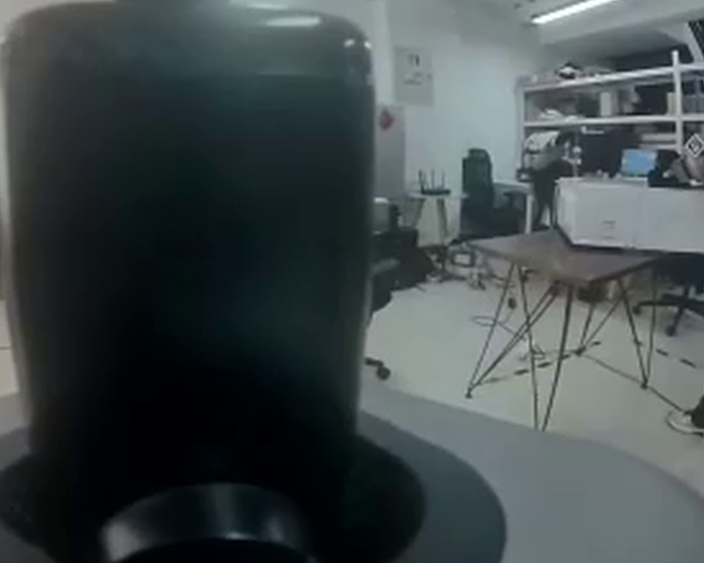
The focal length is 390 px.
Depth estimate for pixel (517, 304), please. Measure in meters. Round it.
About 2.97 m from the camera.

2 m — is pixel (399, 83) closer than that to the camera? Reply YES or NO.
NO

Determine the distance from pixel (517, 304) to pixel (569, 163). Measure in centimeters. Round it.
~112 cm

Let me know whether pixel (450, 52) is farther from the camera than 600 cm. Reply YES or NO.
NO

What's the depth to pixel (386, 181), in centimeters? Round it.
Its depth is about 339 cm.

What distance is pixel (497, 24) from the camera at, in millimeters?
It's roughly 3881 mm from the lens.

